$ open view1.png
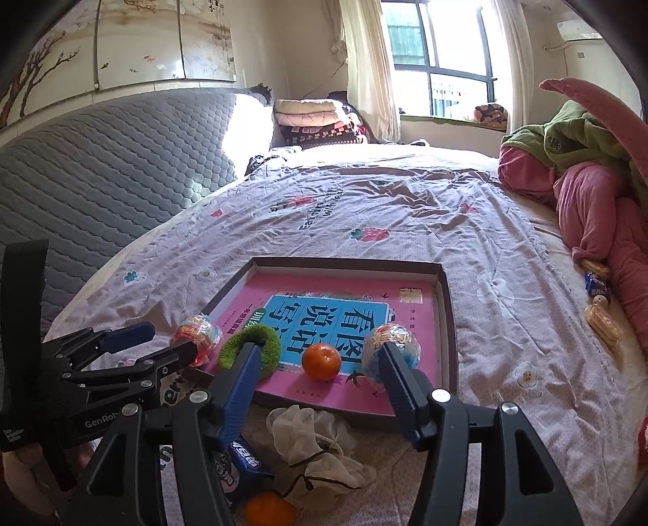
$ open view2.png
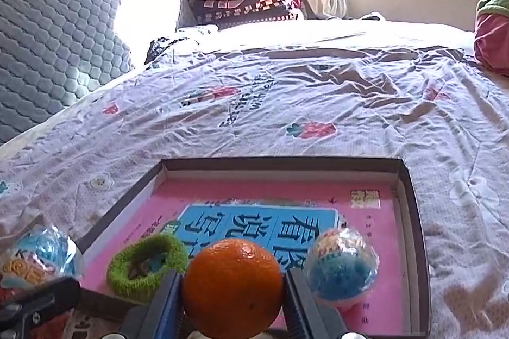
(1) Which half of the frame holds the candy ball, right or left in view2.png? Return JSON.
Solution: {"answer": "right"}
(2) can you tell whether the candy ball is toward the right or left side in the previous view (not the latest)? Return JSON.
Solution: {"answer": "left"}
